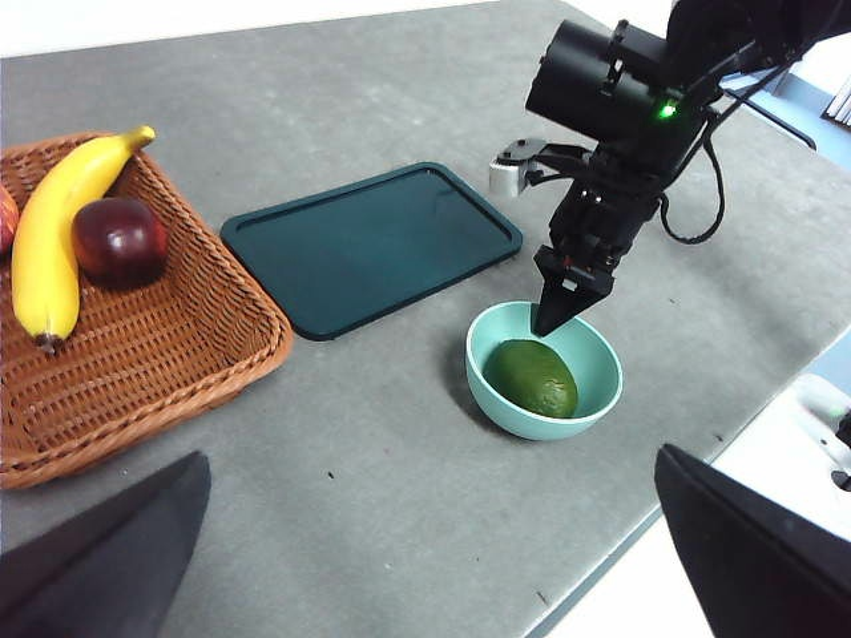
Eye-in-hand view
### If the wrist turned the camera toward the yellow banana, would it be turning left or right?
left

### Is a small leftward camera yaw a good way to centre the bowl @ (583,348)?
no

